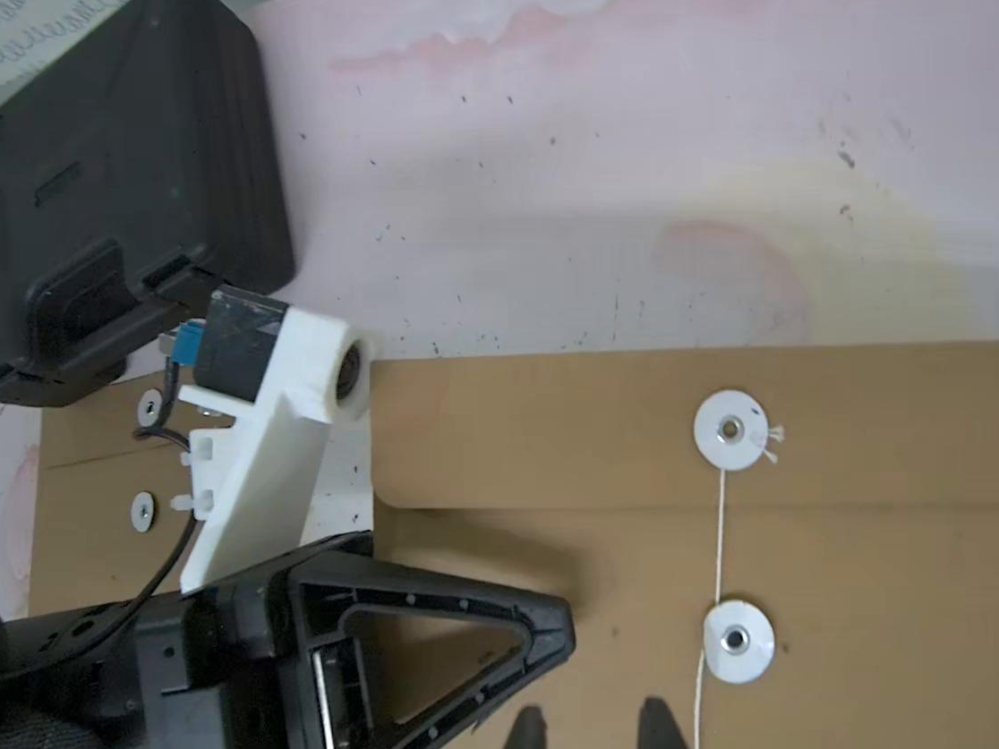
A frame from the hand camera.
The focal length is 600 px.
Would turning the camera right swing it away from or toward the white disc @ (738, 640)?
Answer:
Toward
If you read the photo like a line of English text, does the white disc come after or before the middle?
Answer:
After
